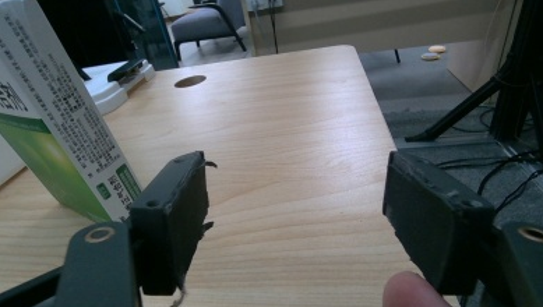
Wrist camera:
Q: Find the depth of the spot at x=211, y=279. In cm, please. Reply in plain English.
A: Seen from the camera, the spot at x=211, y=279 lies at a depth of 16.0 centimetres.
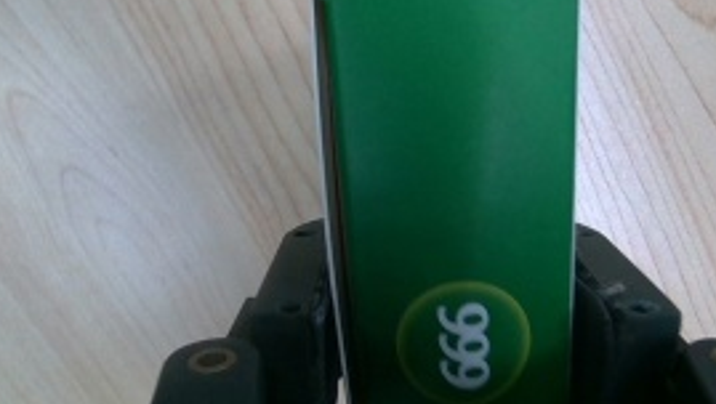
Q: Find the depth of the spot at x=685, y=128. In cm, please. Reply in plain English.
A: Seen from the camera, the spot at x=685, y=128 lies at a depth of 20.0 centimetres.
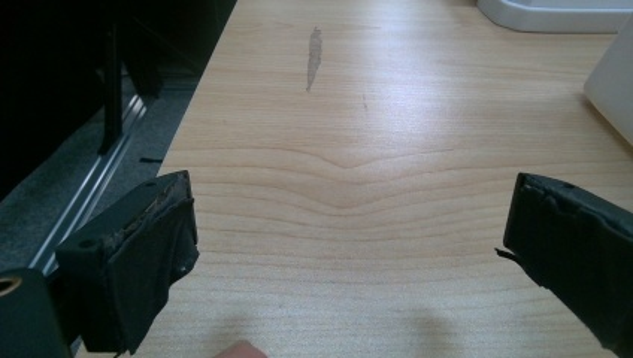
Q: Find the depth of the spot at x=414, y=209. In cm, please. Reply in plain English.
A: Seen from the camera, the spot at x=414, y=209 lies at a depth of 14.2 centimetres.
